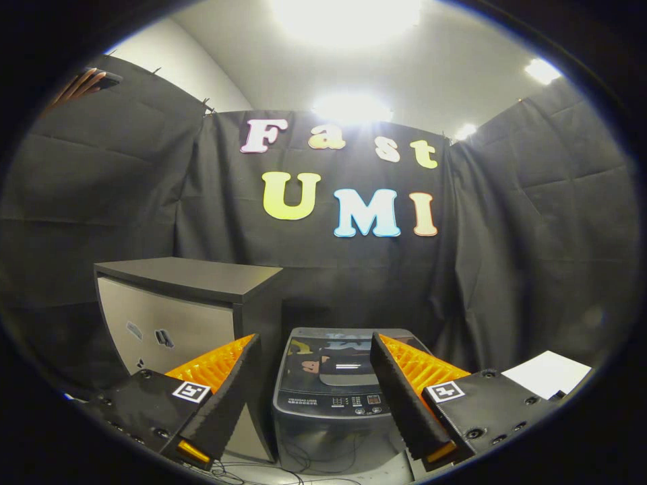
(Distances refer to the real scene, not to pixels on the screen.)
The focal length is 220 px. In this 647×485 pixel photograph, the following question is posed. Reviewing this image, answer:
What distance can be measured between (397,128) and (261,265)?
143.3 centimetres

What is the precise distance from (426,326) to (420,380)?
1333 mm

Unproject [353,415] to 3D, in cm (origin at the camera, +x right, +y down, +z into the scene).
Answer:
(5.5, 34.8, 26.8)

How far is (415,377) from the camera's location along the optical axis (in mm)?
81

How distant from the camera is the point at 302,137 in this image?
4.193 ft

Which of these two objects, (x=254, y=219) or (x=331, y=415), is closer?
(x=331, y=415)

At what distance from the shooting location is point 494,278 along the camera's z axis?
84.5 cm

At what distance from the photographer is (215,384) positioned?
7.2 centimetres

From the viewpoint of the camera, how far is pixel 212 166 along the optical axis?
110.4 cm

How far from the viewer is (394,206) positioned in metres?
1.23

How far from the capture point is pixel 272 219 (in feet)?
3.88

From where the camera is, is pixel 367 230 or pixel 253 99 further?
pixel 253 99

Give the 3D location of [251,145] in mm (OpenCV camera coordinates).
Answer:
(-445, -694, 1198)

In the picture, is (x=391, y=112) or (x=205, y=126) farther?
(x=391, y=112)

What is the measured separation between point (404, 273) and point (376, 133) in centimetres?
107.5

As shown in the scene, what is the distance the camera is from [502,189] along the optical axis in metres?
0.87

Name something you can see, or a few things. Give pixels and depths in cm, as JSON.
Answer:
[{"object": "dark-topped cabinet", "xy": [187, 317], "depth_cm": 28.0}, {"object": "washing machine", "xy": [334, 386], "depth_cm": 36.1}]

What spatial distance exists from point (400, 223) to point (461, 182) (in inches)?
23.14
